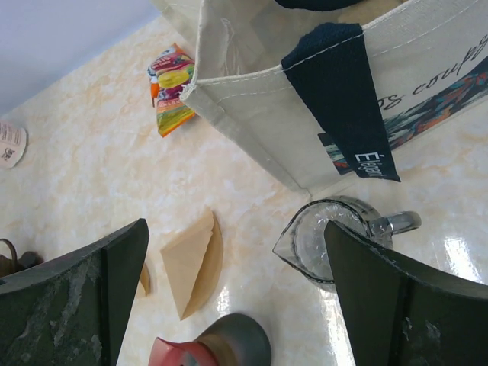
I'm curious how long the small handle @ (404,221) is. Report lengths in inches. Roughly is fine.
Answer: 2 in or so.
what depth is the small handle @ (404,221) at
Report lengths in inches. Roughly is fine.
Answer: 11 in, roughly.
